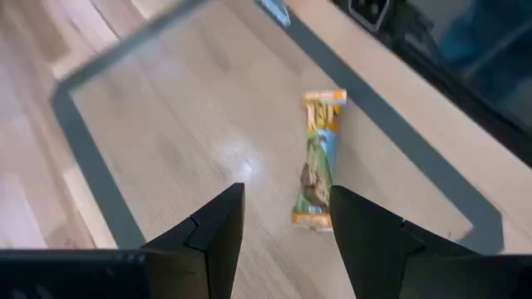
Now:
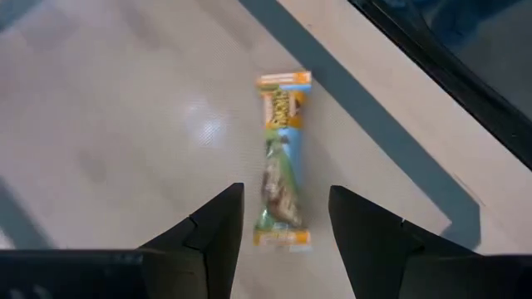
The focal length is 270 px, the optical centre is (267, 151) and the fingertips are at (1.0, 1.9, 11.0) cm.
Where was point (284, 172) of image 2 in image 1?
[321, 165]
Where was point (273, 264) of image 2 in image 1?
[306, 246]
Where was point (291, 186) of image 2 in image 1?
[326, 176]
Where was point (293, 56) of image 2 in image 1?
[333, 80]
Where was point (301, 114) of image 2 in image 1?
[337, 122]
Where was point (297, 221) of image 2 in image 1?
[328, 206]
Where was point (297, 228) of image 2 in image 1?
[328, 213]
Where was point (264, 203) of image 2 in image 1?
[302, 188]
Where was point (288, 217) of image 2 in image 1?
[323, 201]
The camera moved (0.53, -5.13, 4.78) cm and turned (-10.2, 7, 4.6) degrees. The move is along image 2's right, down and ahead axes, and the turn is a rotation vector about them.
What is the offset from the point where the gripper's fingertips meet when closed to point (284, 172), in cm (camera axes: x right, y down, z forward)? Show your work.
Same point in image 1: (321, 165)
Lens distortion: small
Corrected for the turn = (321, 165) rotated by (10.2, -7, -4.6) degrees = (287, 114)
Shift in y = 114 - 172 = -58 px
Pixels from centre = 114 - 151 = -37 px
Depth = (focal length * move down - pixels from centre * move ahead) / shift = (270 * (-5.13) - (-37) * 4.78) / (-58) = (-1385.1 - (-176.86)) / (-58) = -1208.24 / (-58) = 20.8 cm
Right of the camera = (x - centre x) * depth / focal length = (284 - 267) * 20.8 / 270 = 1.3 cm
Down from the camera = (y - centre y) * depth / focal length = (172 - 151) * 20.8 / 270 = 1.6 cm
From the fingertips = (right, down, depth) - fingertips = (1.3, 1.6, 20.8) - (1.0, 1.9, 11.0) = (0.3, -0.3, 9.8) cm
Between the fingers? no
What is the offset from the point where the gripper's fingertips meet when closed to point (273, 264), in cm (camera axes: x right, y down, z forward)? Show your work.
Same point in image 1: (306, 246)
Lens distortion: small
Corrected for the turn = (306, 246) rotated by (10.2, -7, -4.6) degrees = (277, 192)
Shift in y = 192 - 264 = -72 px
Pixels from centre = 192 - 151 = 41 px
Depth = (focal length * move down - pixels from centre * move ahead) / shift = (270 * (-5.13) - 41 * 4.78) / (-72) = (-1385.1 - 195.98) / (-72) = -1581.08 / (-72) = 22.0 cm
Right of the camera = (x - centre x) * depth / focal length = (273 - 267) * 22.0 / 270 = 0.5 cm
Down from the camera = (y - centre y) * depth / focal length = (264 - 151) * 22.0 / 270 = 9.2 cm
From the fingertips = (right, down, depth) - fingertips = (0.5, 9.2, 22.0) - (1.0, 1.9, 11.0) = (-0.5, 7.3, 11.0) cm
Between the fingers? no
